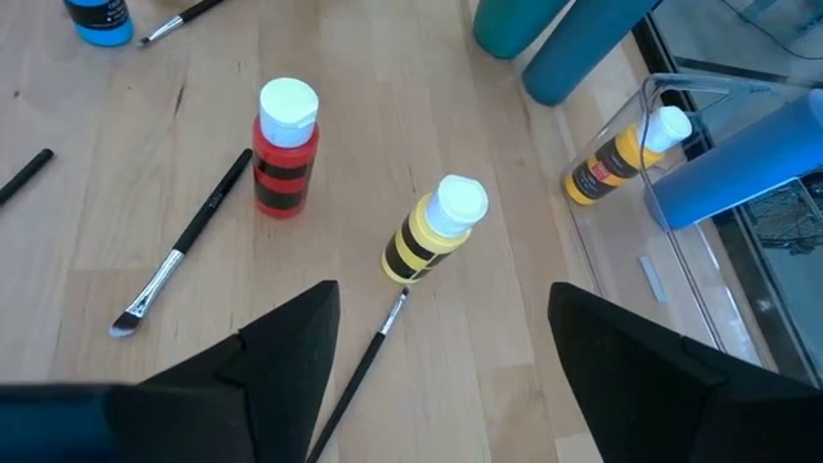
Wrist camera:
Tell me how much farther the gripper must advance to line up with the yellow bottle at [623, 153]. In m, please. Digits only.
0.210

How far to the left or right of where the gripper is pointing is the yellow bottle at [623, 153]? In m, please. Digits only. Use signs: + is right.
0.146

